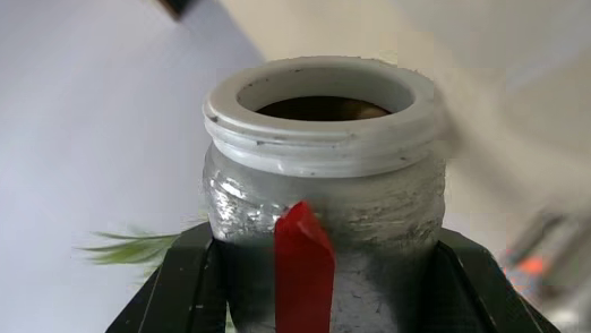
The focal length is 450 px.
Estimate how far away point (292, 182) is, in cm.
6.8
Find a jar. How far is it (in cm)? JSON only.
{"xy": [324, 196], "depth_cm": 6.8}
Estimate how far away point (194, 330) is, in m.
0.064
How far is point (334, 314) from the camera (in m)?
0.076
